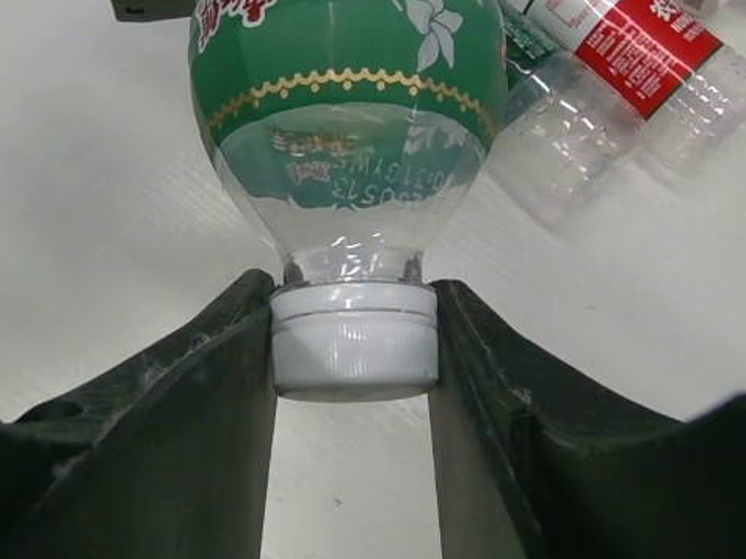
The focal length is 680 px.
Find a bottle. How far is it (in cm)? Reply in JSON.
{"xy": [348, 86], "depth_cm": 10.6}
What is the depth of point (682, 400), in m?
0.346
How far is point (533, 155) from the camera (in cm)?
35.0
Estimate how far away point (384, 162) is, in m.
0.109
